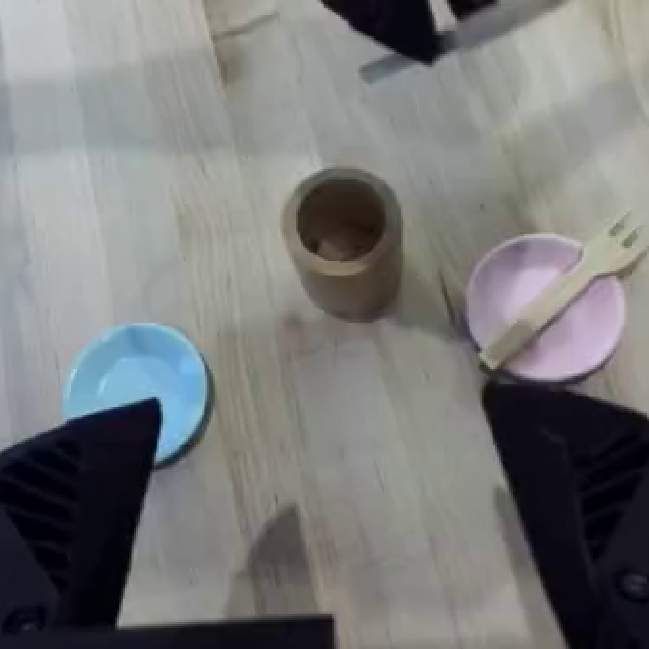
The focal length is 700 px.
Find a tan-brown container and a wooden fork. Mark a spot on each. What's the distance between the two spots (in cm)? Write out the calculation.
Tan-brown container: pixel (340, 212), depth ~ 36.4 cm
Wooden fork: pixel (613, 250), depth ~ 35.6 cm
Offset across the image ~ 14.0 cm
Depth offset = 36.4 - 35.6 = 0.8 cm
Straight-line distance = sqrt(offset across the image**2 + depth offset**2) = sqrt(14.0**2 + 0.8**2) = 14.0 cm
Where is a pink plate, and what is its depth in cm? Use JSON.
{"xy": [528, 260], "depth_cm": 37.3}
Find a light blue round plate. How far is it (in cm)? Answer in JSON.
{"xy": [141, 363], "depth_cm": 38.6}
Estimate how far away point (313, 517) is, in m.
0.354
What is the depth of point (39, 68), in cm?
46.0
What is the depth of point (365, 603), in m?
0.340
